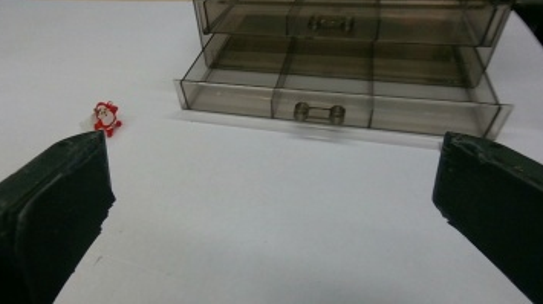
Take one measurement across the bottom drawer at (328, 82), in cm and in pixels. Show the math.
Physical span ≈ 23.5 cm
Endpoints: (187, 73), (493, 94)
Apparent span = √((493 - 187)² + (94 - 73)²) = 307 px
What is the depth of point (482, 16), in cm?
22.0
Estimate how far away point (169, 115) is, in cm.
27.9
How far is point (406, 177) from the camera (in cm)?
20.4
